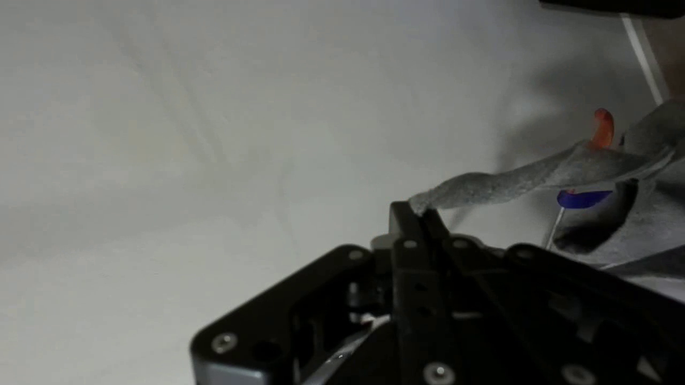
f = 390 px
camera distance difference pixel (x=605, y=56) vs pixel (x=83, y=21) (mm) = 645
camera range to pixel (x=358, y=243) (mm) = 727
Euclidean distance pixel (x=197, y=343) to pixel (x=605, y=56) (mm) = 1533
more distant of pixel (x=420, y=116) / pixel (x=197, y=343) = pixel (x=420, y=116)
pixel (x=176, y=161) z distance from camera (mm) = 625
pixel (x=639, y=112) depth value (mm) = 1258
